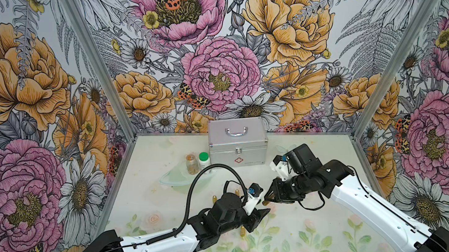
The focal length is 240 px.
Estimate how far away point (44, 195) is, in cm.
70.7
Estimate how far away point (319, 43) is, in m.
0.921
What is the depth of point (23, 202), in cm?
63.3
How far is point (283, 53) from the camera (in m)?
0.950
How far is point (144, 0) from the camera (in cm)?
80.3
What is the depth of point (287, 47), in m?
0.931
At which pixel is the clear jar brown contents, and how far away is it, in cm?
(191, 164), 103.8 cm
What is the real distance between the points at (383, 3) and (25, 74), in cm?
113.5
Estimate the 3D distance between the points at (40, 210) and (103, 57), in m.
0.619
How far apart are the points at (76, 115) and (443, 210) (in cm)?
128.4
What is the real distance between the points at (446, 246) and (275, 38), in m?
0.812
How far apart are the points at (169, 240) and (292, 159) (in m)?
0.364
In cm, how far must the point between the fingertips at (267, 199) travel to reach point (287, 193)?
11.2
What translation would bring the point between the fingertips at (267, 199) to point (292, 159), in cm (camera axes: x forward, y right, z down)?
-14.1, 4.6, -13.2
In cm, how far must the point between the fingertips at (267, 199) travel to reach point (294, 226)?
23.4
